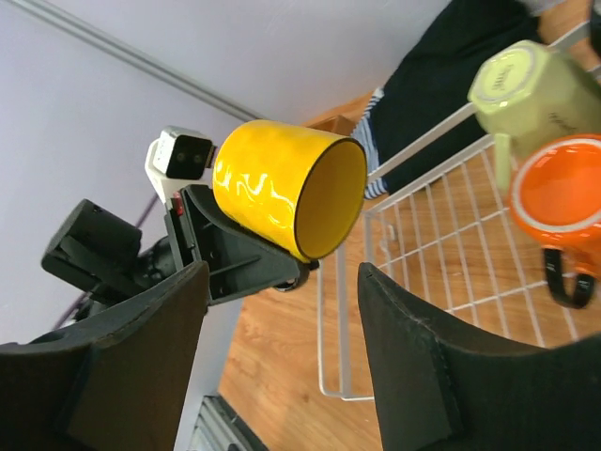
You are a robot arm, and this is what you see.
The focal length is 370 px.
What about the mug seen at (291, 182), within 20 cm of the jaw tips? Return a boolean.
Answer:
true
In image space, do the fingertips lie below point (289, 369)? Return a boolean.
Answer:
false
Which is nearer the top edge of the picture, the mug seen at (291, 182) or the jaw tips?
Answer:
the mug seen at (291, 182)
